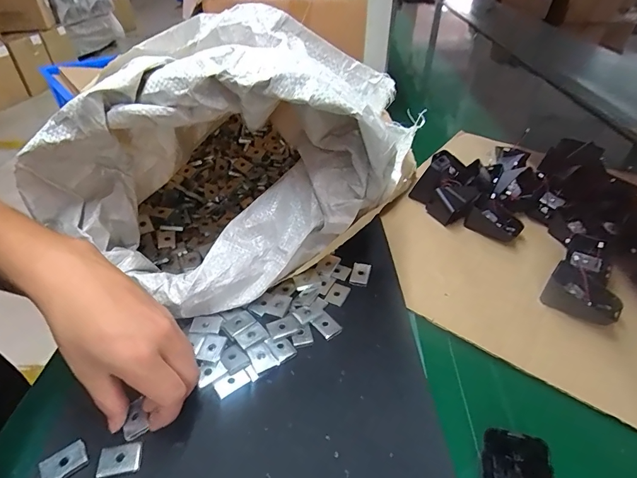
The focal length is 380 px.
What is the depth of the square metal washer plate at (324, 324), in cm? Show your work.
Opposite edges: (318, 316), (336, 335)
Real size ≈ 2.6 cm
Apparent size = sqrt((336 - 318)^2 + (335 - 316)^2) = 26 px
Distance = focal length * real size / apparent size = 380 * 2.6 / 26 = 38.0 cm
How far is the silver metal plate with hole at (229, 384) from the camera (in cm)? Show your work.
Opposite edges: (216, 392), (246, 373)
Real size ≈ 3.1 cm
Apparent size = sqrt((246 - 216)^2 + (392 - 373)^2) = 36 px
Distance = focal length * real size / apparent size = 380 * 3.1 / 36 = 32.7 cm
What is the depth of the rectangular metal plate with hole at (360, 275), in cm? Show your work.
Opposite edges: (362, 263), (357, 285)
Real size ≈ 2.6 cm
Apparent size = sqrt((362 - 357)^2 + (285 - 263)^2) = 23 px
Distance = focal length * real size / apparent size = 380 * 2.6 / 23 = 43.0 cm
